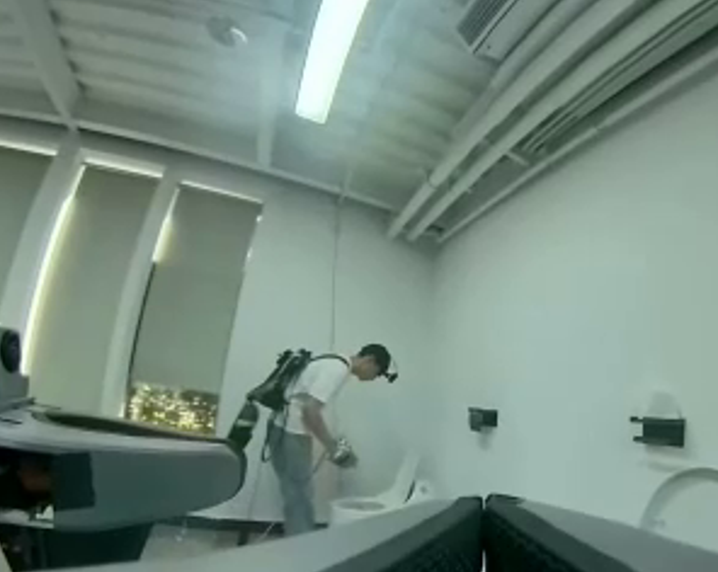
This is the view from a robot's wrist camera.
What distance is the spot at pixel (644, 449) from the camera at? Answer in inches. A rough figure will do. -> 37 in.
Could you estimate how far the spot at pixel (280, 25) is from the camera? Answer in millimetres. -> 1818 mm.
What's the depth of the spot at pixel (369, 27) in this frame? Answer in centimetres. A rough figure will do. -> 167 cm.
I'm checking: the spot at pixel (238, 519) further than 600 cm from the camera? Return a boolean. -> False
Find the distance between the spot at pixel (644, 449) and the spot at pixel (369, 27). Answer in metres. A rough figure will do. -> 2.24 m.
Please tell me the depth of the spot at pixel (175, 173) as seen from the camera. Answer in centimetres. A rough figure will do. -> 315 cm.
